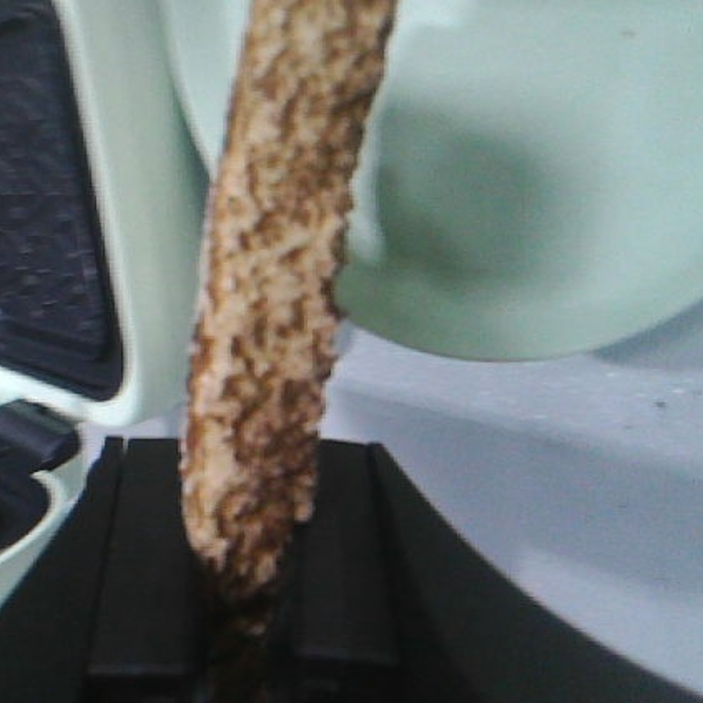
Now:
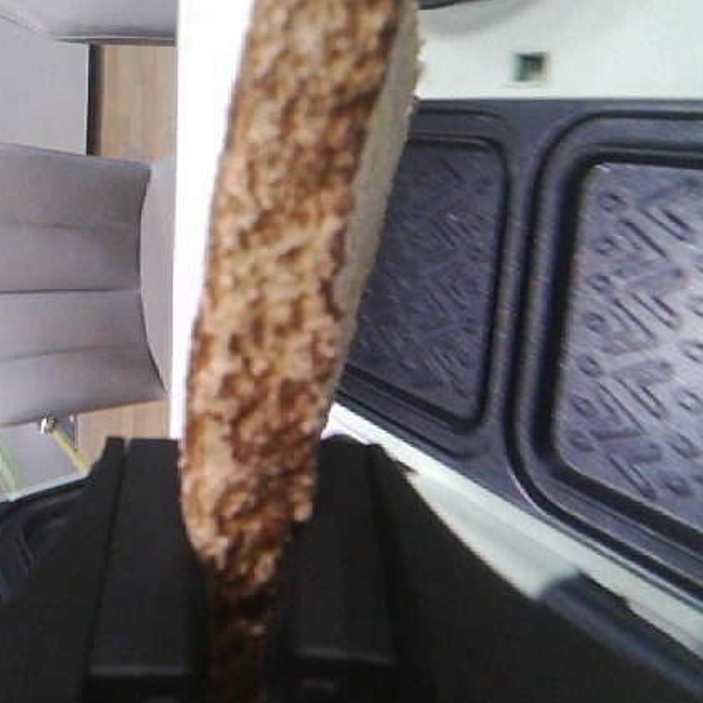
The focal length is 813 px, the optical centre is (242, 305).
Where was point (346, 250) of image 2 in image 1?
moved
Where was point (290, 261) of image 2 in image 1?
moved
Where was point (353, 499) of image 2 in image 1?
on the gripper
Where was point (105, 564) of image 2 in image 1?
on the gripper
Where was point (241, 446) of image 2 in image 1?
moved
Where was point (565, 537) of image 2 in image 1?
[10, 377]
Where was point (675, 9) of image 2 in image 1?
out of view
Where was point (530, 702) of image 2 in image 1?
on the gripper
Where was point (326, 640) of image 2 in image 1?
on the gripper
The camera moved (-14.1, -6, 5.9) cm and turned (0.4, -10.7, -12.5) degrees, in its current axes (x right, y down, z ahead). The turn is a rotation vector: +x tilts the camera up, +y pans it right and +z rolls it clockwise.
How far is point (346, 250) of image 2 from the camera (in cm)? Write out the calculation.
Match in image 1: it moved, so can't triangulate
Depth by eye ≈ 8.4 cm
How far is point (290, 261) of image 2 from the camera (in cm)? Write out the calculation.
Match in image 1: it moved, so can't triangulate
Depth by eye ≈ 8.3 cm
